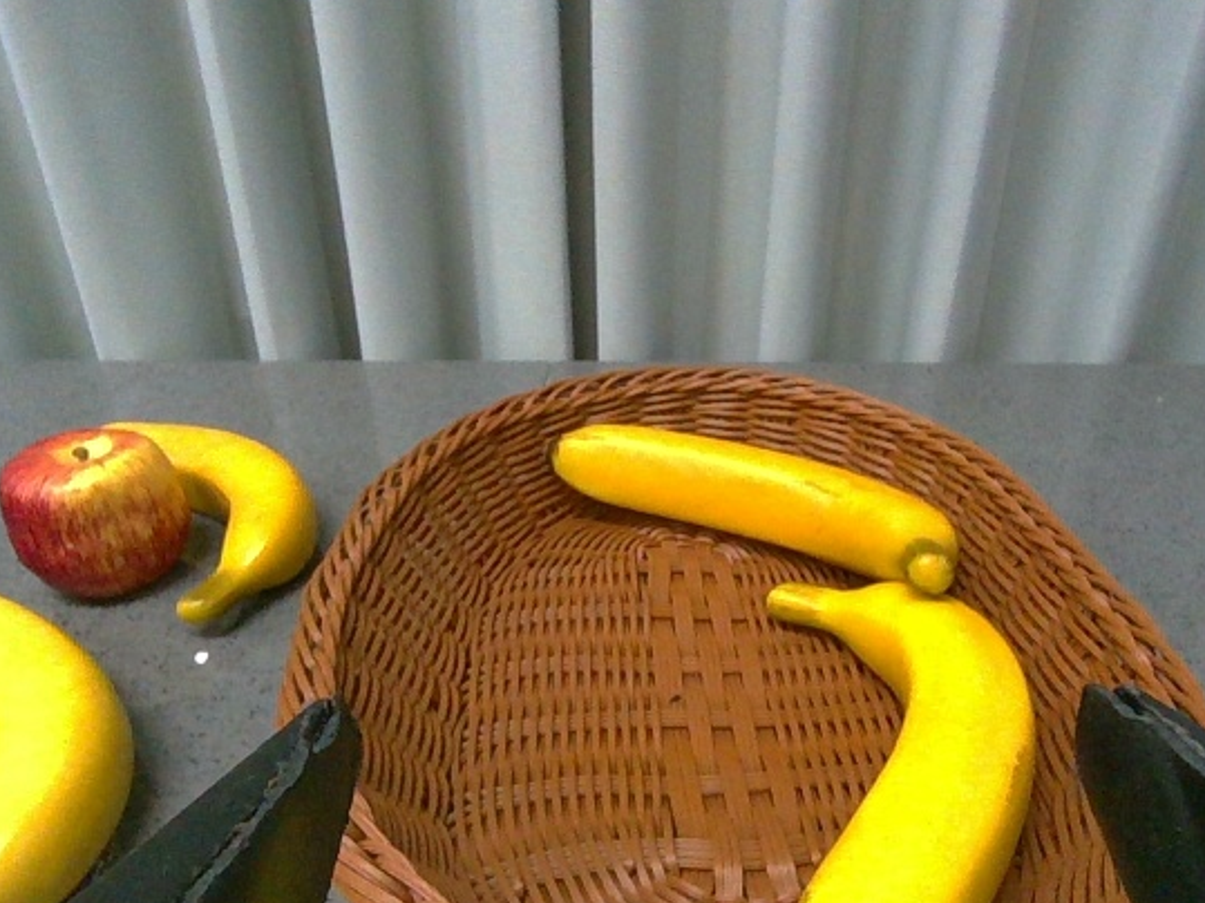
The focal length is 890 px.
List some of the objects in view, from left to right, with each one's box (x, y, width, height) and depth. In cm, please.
1. yellow banana: [110, 422, 207, 204]; 39.8 cm
2. yellow banana: [552, 425, 405, 167]; 34.6 cm

